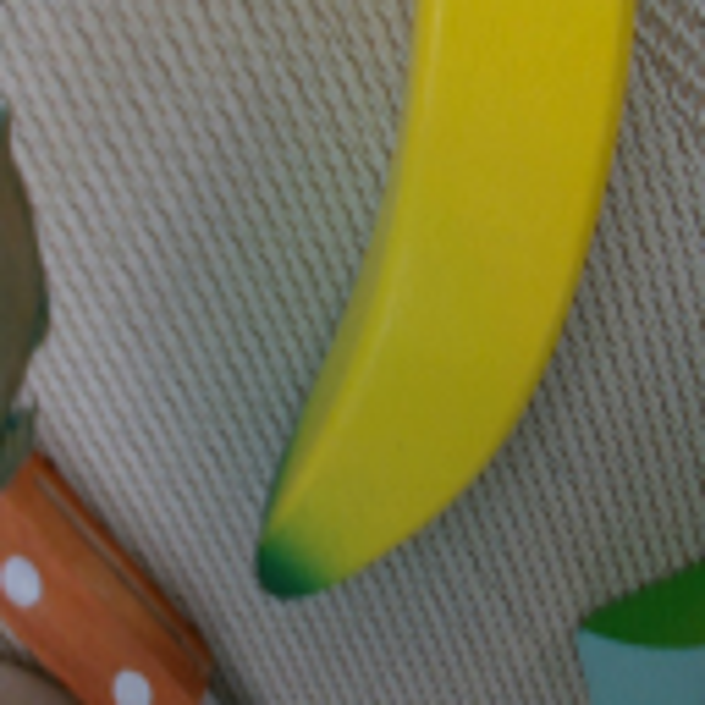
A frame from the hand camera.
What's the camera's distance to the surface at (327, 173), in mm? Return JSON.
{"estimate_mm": 96}
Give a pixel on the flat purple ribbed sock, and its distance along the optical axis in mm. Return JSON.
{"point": null, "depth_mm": null}
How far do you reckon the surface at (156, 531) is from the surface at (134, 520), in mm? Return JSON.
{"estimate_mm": 4}
